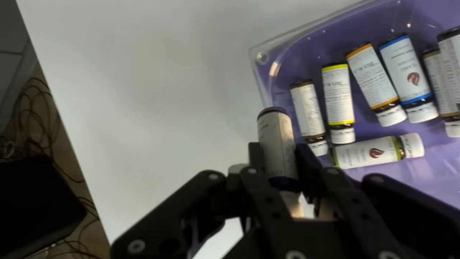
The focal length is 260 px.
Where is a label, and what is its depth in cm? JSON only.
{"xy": [376, 85], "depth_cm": 23.8}
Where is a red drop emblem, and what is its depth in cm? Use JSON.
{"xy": [376, 152], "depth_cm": 24.6}
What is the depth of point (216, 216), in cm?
11.9
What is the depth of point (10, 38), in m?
1.38
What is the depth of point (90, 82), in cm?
41.6
